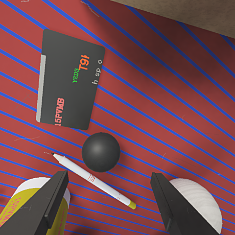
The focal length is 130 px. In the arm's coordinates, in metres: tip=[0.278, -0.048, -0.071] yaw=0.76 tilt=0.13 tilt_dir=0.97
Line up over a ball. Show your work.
Ball: at (100, 152)
Going straight down, the gripper lands at: (108, 164)
Gap right in the image ≈ -0.006 m
Gap up in the image ≈ 0.011 m
Image right, in the arm's axes = (cos(yaw), sin(yaw)) = (cos(0.76), sin(0.76)) = (0.725, 0.689)
Image up, in the arm's axes = (-sin(yaw), cos(yaw)) = (-0.689, 0.725)
Move = gap right · image right + gap up · image up = -0.006 · (0.725, 0.689) + 0.011 · (-0.689, 0.725) = (-0.012, 0.004) m
Goal = tip + move = (0.278, -0.048) + (-0.012, 0.004) = (0.266, -0.044) m
Length of the move = √((-0.012)² + 0.004²) = 0.013 m
Already lined up (within 0.02 m)? 0.013 < 0.02, so yes
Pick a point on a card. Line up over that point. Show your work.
Card: at (68, 79)
Going straight down, the gripper lands at: (108, 164)
Gap right in the image ≈ -0.035 m
Gap up in the image ≈ 0.069 m
Image right, in the arm's axes = (cos(yaw), sin(yaw)) = (cos(0.76), sin(0.76)) = (0.725, 0.689)
Image up, in the arm's axes = (-sin(yaw), cos(yaw)) = (-0.689, 0.725)
Move = gap right · image right + gap up · image up = -0.035 · (0.725, 0.689) + 0.069 · (-0.689, 0.725) = (-0.073, 0.026) m
Goal = tip + move = (0.278, -0.048) + (-0.073, 0.026) = (0.205, -0.022) m
Length of the move = √((-0.073)² + 0.026²) = 0.077 m
Already lined up (within 0.02 m)? 0.077 ≥ 0.02, so no
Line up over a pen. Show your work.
Pen: at (94, 180)
Going straight down, the gripper lands at: (108, 164)
Gap right in the image ≈ -0.014 m
Gap up in the image ≈ -0.051 m
Image right, in the arm's axes = (cos(yaw), sin(yaw)) = (cos(0.76), sin(0.76)) = (0.725, 0.689)
Image up, in the arm's axes = (-sin(yaw), cos(yaw)) = (-0.689, 0.725)
Move = gap right · image right + gap up · image up = -0.014 · (0.725, 0.689) + (-0.051) · (-0.689, 0.725) = (0.025, -0.047) m
Goal = tip + move = (0.278, -0.048) + (0.025, -0.047) = (0.303, -0.095) m
Length of the move = √(0.025² + (-0.047)²) = 0.053 m
Already lined up (within 0.02 m)? 0.053 ≥ 0.02, so no
